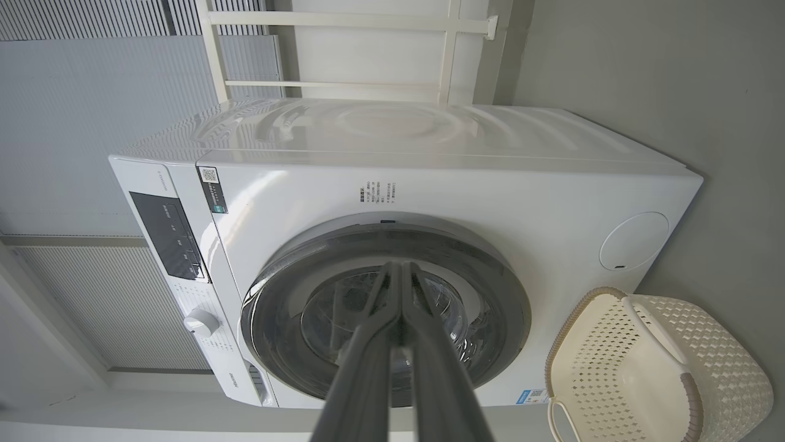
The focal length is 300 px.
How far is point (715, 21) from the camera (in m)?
0.370
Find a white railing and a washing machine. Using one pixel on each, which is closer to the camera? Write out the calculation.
White railing: at (454, 25), depth ≈ 91.3 cm
Washing machine: at (290, 192), depth ≈ 37.6 cm
Comparison: 37.6 < 91.3
Answer: washing machine
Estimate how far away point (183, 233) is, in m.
0.399
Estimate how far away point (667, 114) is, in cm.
45.5
